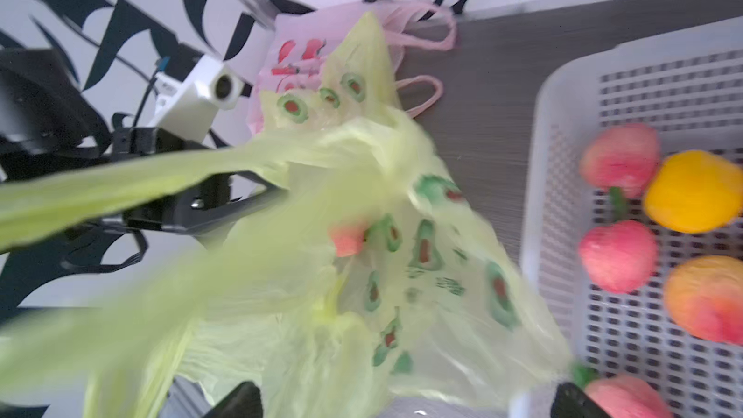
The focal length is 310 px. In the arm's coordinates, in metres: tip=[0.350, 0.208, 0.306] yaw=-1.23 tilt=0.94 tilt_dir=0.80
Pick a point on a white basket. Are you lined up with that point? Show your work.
White basket: at (738, 84)
Going straight down, the gripper lands at: (558, 358)
Error right in the picture ≈ 0.170 m
Error up in the picture ≈ 0.199 m
Picture right, in the arm's axes = (cos(yaw), sin(yaw)) = (cos(-1.23), sin(-1.23)) = (0.334, -0.942)
Picture up, in the arm's axes = (-sin(yaw), cos(yaw)) = (0.942, 0.334)
Move = error right · picture right + error up · picture up = 0.170 · (0.334, -0.942) + 0.199 · (0.942, 0.334) = (0.244, -0.094) m
Target = tip + move = (0.350, 0.208) + (0.244, -0.094) = (0.594, 0.114) m
Length of the move = √(0.244² + (-0.094)²) = 0.261 m
Lined up (within 0.02 m)? 0.261 ≥ 0.02, so no
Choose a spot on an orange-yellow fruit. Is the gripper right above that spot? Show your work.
Orange-yellow fruit: at (719, 301)
Going straight down, the gripper lands at: (558, 358)
Error right in the picture ≈ 0.125 m
Error up in the picture ≈ 0.044 m
Picture right, in the arm's axes = (cos(yaw), sin(yaw)) = (cos(-1.23), sin(-1.23)) = (0.334, -0.942)
Picture up, in the arm's axes = (-sin(yaw), cos(yaw)) = (0.942, 0.334)
Move = error right · picture right + error up · picture up = 0.125 · (0.334, -0.942) + 0.044 · (0.942, 0.334) = (0.083, -0.103) m
Target = tip + move = (0.350, 0.208) + (0.083, -0.103) = (0.433, 0.105) m
Length of the move = √(0.083² + (-0.103)²) = 0.132 m
Lined up (within 0.02 m)? 0.132 ≥ 0.02, so no
